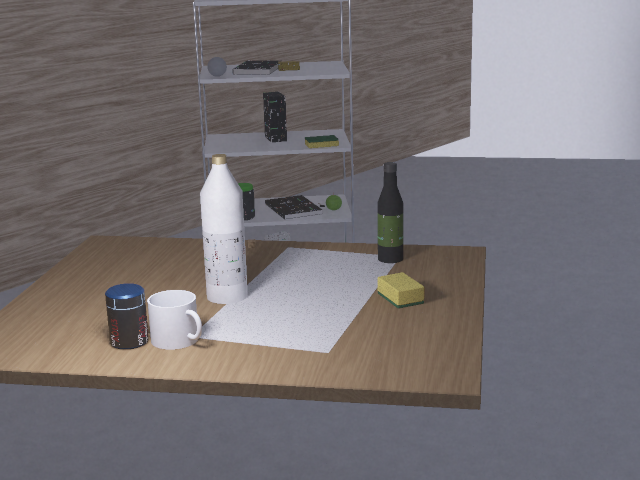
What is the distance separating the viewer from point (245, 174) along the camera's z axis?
18.176ft

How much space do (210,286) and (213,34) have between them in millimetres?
3259

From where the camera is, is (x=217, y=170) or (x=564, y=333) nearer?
(x=217, y=170)

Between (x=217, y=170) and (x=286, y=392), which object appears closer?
(x=286, y=392)

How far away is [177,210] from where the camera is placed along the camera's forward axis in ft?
17.089

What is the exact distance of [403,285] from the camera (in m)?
2.102

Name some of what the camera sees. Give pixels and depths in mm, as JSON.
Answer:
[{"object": "sponge", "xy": [400, 290], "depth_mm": 2076}, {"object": "bottle", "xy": [390, 218], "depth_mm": 2311}]

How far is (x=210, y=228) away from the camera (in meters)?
2.087

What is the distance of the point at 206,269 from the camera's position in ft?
6.998

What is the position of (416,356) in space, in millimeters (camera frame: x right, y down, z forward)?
(178, 215, 1864)

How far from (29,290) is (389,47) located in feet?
14.452

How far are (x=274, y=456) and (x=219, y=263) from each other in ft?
3.834

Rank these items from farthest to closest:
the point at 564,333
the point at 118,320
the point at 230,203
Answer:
the point at 564,333, the point at 230,203, the point at 118,320

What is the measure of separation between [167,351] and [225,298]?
0.250 metres

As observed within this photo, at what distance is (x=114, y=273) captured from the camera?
2.331 meters

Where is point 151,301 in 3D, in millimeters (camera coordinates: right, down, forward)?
(-326, 119, 1950)

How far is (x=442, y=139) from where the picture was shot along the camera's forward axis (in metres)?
6.951

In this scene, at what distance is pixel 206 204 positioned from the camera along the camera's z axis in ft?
6.807
